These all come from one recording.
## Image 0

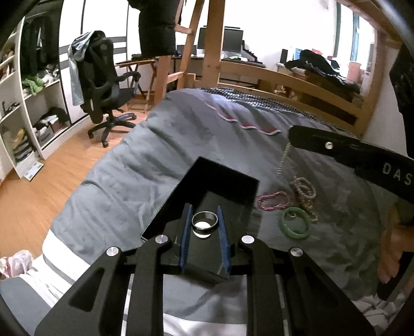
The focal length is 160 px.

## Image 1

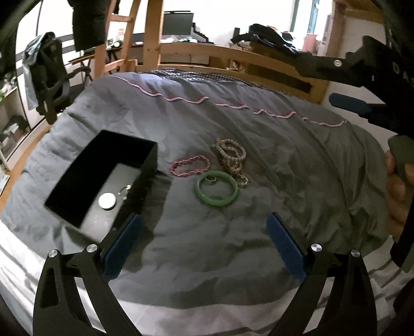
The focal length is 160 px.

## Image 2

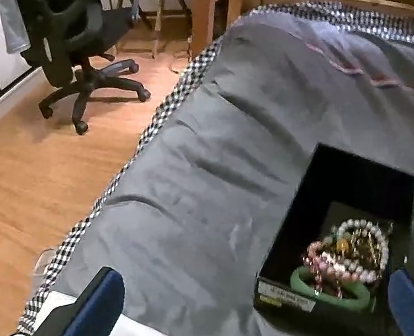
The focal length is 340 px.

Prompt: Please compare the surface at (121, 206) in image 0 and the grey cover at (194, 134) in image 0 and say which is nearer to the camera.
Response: the surface at (121, 206) in image 0

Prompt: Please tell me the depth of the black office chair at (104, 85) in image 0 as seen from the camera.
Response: approximately 948 mm

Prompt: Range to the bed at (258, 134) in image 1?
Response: approximately 370 mm

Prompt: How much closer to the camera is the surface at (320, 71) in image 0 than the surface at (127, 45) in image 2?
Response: 1589 mm

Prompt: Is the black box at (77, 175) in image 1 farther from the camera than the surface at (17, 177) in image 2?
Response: nope

